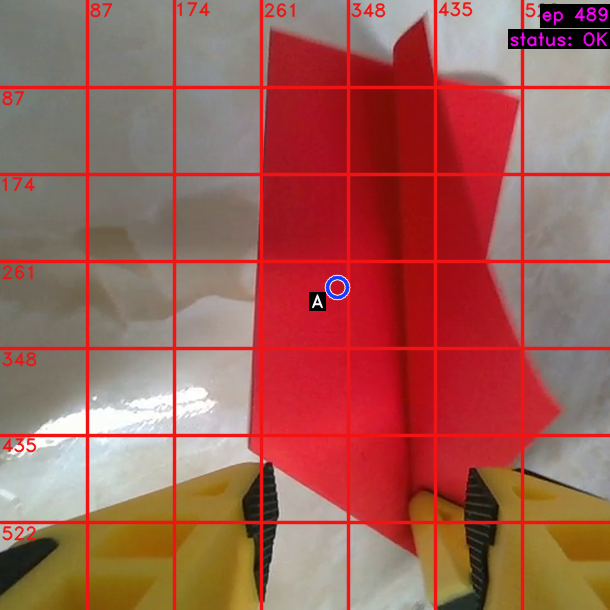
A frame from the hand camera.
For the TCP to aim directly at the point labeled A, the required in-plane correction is nine millimetres to the left and fourteen millimetres up.
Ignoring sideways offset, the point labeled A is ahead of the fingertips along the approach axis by sixty millimetres.
